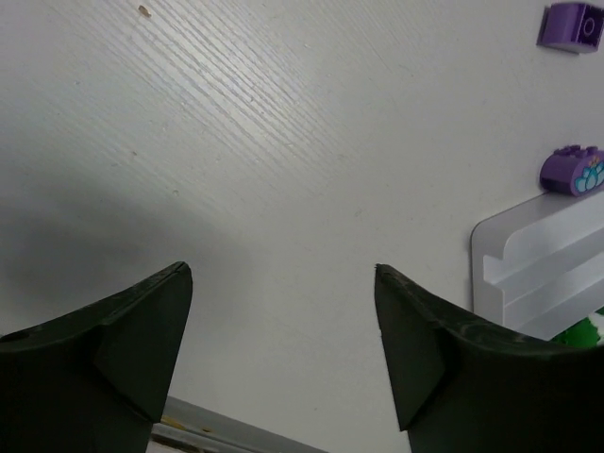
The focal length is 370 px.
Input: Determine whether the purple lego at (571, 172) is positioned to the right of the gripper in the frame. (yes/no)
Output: Yes
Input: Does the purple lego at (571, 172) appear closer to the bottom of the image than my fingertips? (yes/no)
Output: No
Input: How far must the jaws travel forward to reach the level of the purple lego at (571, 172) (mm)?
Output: 189
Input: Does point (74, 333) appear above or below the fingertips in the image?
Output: Below
